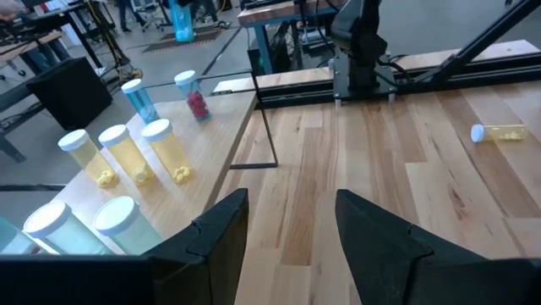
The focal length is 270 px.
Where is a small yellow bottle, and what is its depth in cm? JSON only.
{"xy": [115, 139], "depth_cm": 25.0}
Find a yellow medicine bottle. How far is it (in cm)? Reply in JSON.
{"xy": [76, 143], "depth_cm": 26.6}
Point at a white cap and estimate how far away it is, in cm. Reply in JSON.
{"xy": [47, 219], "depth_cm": 17.9}
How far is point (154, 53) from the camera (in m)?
4.225
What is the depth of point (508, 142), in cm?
40.2
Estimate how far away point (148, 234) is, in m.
0.185
